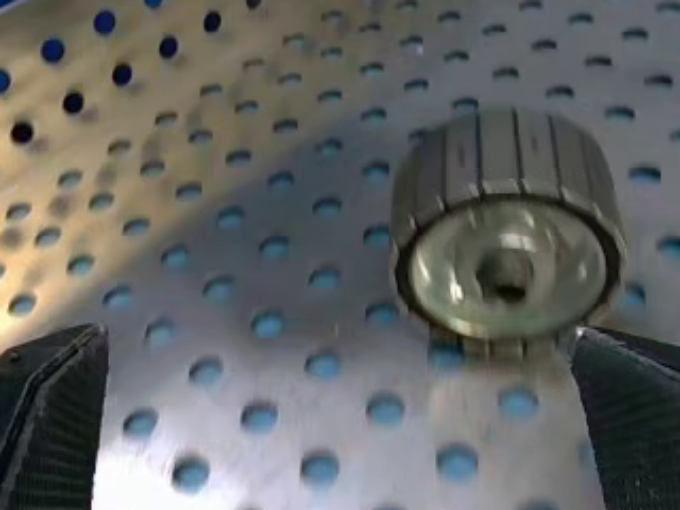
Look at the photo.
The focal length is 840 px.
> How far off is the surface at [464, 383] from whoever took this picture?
approx. 16.6 centimetres
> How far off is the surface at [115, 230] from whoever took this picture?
approx. 21.4 centimetres
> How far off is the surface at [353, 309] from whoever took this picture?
approx. 18.4 centimetres
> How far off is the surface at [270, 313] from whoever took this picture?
approx. 18.6 centimetres
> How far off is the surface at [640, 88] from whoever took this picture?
approx. 23.1 centimetres
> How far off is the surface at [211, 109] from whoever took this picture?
approx. 24.7 centimetres
